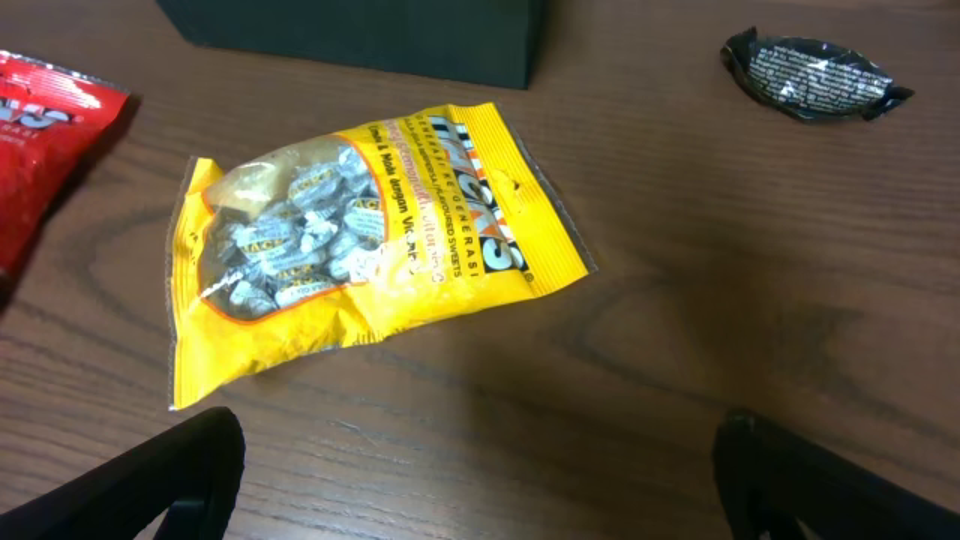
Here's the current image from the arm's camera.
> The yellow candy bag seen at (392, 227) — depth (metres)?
0.188 m
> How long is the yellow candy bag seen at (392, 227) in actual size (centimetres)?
16.5 cm
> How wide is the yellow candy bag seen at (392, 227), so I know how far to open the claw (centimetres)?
8.8 cm
